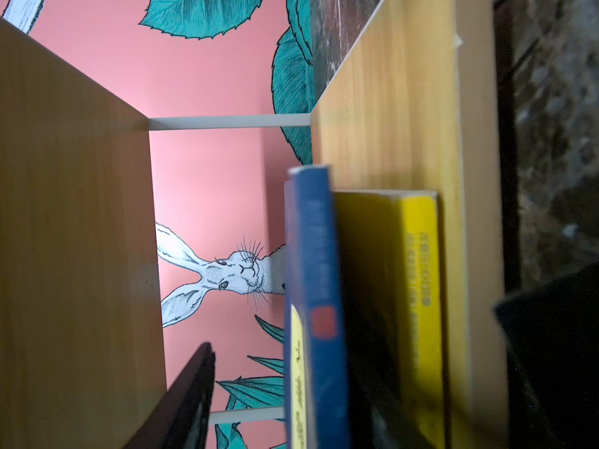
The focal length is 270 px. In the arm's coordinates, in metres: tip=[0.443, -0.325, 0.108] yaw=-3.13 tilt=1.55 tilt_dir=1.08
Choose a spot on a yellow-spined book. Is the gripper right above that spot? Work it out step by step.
Yellow-spined book: at (386, 221)
Going straight down, the gripper lands at: (275, 354)
Error right in the picture ≈ -0.042 m (as if seen from straight overhead; perspective puts the point's pixel right of the landing spot)
Error up in the picture ≈ 0.007 m
Picture right, in the arm's axes = (cos(yaw), sin(yaw)) = (cos(-3.13), sin(-3.13)) = (-1.000, -0.012)
Picture up, in the arm's axes = (-sin(yaw), cos(yaw)) = (0.012, -1.000)
Move = error right × picture right + error up × picture up = -0.042 × (-1.000, -0.012) + 0.007 × (0.012, -1.000) = (0.042, -0.006) m
Target = tip + move = (0.443, -0.325) + (0.042, -0.006) = (0.485, -0.331) m
Length of the move = √(0.042² + (-0.006)²) = 0.042 m
Lined up (within 0.02 m)? 0.042 ≥ 0.02, so no
